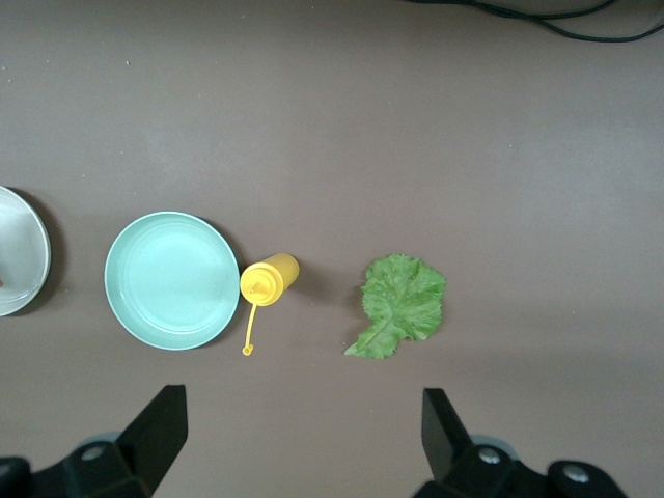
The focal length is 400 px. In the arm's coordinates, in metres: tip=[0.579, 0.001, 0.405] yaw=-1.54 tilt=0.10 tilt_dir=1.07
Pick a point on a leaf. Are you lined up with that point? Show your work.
Leaf: pixel (402, 289)
Going straight down, the gripper lands at: (348, 273)
Offset right in the picture ~ 0.074 m
Offset up in the picture ~ -0.021 m
Picture right, in the arm's axes = (cos(yaw), sin(yaw)) = (cos(-1.54), sin(-1.54)) = (0.031, -1.000)
Picture up, in the arm's axes = (-sin(yaw), cos(yaw)) = (1.000, 0.031)
Move = offset right * picture right + offset up * picture up = 0.074 * (0.031, -1.000) + (-0.021) * (1.000, 0.031) = (-0.019, -0.075) m
Goal = tip + move = (0.579, 0.001) + (-0.019, -0.075) = (0.560, -0.074) m
Length of the move = sqrt((-0.019)**2 + (-0.075)**2) = 0.077 m
Lined up (within 0.02 m)? 0.077 >= 0.02, so no
